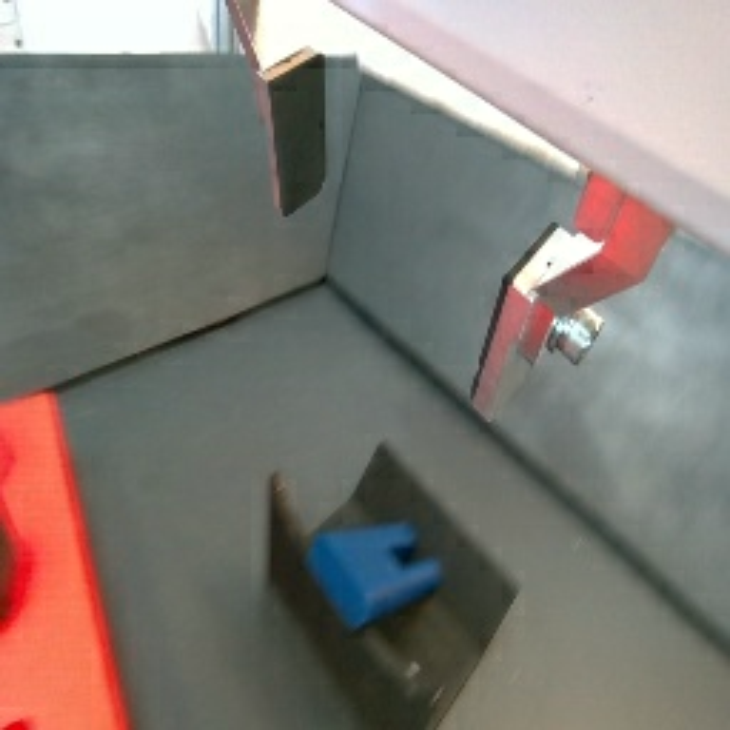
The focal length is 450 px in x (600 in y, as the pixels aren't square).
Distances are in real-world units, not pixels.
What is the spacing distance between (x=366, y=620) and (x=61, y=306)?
321 millimetres

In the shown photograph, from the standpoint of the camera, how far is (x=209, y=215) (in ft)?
1.475

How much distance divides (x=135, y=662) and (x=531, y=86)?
11.22 inches

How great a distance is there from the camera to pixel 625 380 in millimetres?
374

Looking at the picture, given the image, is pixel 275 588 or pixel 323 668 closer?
pixel 323 668

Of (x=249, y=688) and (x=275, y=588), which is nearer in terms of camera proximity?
(x=249, y=688)

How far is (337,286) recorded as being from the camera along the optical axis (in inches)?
20.54

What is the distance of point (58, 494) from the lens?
251mm

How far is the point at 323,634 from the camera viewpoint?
0.828 ft

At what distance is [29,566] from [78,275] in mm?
216

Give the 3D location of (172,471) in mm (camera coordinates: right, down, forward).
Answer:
(-139, 59, 336)

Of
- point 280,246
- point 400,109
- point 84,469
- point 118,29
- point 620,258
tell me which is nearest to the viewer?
point 620,258

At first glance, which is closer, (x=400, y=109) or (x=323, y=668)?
(x=323, y=668)

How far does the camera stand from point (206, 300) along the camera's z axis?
1.447 ft

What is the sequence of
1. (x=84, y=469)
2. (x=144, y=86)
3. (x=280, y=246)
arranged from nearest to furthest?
(x=84, y=469) → (x=144, y=86) → (x=280, y=246)

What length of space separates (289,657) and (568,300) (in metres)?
0.236

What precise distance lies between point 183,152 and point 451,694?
41.9cm

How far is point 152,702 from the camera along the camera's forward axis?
0.786 feet

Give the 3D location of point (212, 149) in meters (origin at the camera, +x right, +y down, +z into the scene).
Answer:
(-0.148, -0.169, 0.457)

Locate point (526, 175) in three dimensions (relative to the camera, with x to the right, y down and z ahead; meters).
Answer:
(0.175, -0.149, 0.458)

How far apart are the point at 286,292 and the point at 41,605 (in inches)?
13.00

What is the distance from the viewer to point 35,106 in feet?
1.207

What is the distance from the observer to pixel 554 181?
1.460 ft
